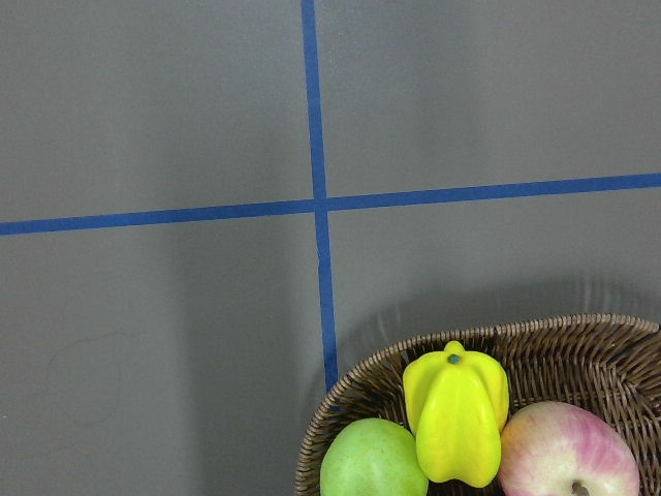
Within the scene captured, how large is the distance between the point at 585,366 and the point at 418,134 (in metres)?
0.205

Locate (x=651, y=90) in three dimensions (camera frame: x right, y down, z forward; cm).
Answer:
(23.4, -11.4, 34.6)

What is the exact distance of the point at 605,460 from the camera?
0.268 meters

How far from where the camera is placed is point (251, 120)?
0.366 metres

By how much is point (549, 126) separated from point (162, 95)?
0.965 ft

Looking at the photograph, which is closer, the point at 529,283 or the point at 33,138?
the point at 529,283

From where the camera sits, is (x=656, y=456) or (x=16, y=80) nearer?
(x=656, y=456)

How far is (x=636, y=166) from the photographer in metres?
0.347

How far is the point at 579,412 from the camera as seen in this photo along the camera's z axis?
0.289m

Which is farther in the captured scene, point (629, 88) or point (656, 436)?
point (629, 88)

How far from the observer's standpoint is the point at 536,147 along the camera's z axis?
1.155ft

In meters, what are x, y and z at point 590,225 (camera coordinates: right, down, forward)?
(0.191, -0.015, 0.351)

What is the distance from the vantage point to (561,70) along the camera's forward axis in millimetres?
350

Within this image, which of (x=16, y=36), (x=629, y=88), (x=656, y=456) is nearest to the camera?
(x=656, y=456)

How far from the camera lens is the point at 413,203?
0.359m

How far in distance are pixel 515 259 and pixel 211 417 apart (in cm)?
26.3

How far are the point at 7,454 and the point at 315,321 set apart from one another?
0.900ft

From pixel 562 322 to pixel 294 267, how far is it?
0.623 ft

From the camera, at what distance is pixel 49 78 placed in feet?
1.232

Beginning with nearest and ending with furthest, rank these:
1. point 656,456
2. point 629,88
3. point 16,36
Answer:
point 656,456 → point 629,88 → point 16,36

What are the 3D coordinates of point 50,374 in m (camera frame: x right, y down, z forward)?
(-0.225, 0.103, 0.380)

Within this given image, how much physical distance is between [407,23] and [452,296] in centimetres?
20.7

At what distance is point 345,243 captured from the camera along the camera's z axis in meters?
0.363
